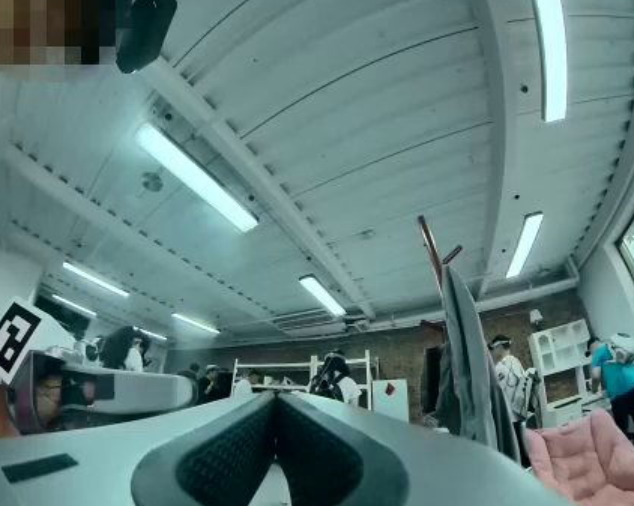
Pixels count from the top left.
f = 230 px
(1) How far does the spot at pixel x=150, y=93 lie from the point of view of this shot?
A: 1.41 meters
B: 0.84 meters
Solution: A
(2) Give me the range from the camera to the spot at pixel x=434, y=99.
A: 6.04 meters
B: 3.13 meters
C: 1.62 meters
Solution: C
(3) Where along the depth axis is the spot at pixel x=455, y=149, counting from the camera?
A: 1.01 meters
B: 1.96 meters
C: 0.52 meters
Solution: B
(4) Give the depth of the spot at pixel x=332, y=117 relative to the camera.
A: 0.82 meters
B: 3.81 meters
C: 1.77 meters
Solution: C
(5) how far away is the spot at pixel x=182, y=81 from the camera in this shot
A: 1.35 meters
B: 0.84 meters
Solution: A
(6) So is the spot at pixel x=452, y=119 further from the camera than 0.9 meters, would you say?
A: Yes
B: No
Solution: A
